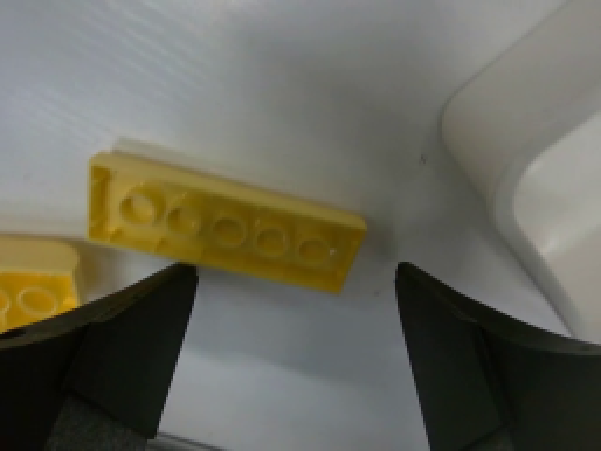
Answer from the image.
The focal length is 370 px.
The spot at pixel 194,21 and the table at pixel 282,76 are 3.0 centimeters apart.
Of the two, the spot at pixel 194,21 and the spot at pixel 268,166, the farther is the spot at pixel 268,166.
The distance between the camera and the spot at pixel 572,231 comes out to 14.9 centimeters.
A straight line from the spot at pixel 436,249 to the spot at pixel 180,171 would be 10.5 centimeters long.
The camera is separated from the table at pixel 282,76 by 11.9 centimeters.
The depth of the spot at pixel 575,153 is 13.4 centimeters.
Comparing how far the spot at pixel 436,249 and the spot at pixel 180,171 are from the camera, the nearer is the spot at pixel 180,171.
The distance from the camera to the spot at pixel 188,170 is 13.1 centimeters.
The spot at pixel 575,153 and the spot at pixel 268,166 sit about 11.3 centimeters from each other.
